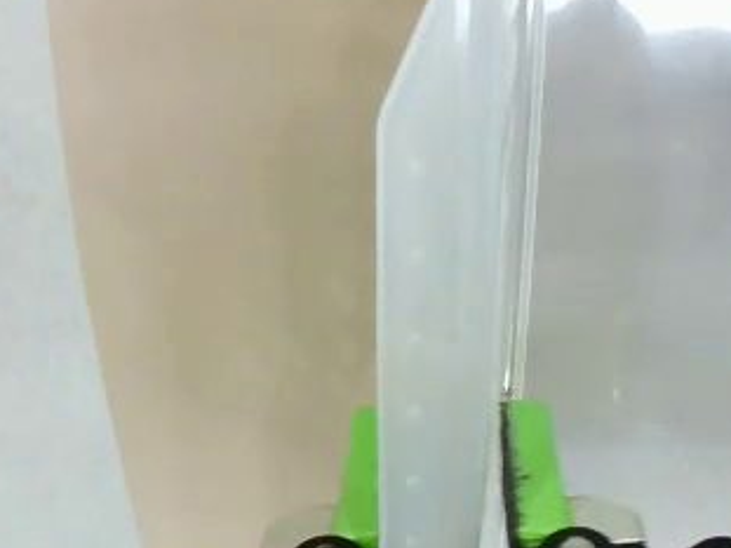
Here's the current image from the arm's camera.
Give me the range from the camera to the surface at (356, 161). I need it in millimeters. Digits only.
169
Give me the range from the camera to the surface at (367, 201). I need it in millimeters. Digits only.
171
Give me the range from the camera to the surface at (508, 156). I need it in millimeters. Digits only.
170
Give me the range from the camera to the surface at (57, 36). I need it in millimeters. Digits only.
167
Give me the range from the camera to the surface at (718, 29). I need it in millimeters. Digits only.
154
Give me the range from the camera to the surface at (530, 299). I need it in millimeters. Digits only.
182
